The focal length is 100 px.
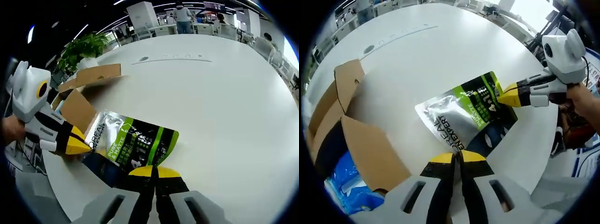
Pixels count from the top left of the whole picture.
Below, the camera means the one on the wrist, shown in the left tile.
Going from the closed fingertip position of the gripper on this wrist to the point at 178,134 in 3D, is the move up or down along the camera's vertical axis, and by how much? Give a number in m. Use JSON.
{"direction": "up", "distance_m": 0.037}

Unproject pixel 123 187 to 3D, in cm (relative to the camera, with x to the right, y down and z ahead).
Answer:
(-2.3, 5.0, 5.9)

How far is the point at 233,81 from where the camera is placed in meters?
0.165

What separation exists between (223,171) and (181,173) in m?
0.057

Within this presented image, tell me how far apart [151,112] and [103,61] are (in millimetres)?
712

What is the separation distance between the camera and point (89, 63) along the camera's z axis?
1.544 feet

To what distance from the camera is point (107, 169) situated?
13.1cm

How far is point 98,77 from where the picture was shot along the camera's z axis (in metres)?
0.204

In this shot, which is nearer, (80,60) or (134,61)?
(134,61)

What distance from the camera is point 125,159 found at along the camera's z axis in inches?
5.25

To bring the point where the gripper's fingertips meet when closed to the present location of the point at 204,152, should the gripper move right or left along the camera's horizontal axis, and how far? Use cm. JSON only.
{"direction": "right", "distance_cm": 5.5}

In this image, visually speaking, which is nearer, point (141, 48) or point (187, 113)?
point (187, 113)

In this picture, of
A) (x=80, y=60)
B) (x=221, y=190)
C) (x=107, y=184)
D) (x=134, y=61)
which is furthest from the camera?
(x=80, y=60)

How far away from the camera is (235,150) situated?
99 millimetres

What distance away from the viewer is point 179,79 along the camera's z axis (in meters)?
0.207

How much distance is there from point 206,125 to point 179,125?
0.136 feet

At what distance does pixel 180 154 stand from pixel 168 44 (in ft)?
1.672

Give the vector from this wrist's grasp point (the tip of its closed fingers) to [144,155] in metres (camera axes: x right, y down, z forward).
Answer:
(-0.025, -0.007, 0.001)

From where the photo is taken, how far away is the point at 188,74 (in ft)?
0.688

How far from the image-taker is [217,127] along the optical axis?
4.96 inches

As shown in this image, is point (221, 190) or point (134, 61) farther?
point (134, 61)

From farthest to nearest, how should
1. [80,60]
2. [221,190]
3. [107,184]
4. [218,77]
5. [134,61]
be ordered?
[80,60] → [134,61] → [218,77] → [107,184] → [221,190]

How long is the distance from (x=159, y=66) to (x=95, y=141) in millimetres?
261

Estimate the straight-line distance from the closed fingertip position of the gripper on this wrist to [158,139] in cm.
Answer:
3.0

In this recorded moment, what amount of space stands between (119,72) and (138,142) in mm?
241

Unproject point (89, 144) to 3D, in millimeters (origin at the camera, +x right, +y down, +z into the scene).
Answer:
(-120, 46, 150)

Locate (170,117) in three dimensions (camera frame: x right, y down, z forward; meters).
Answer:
(0.026, -0.004, 0.159)
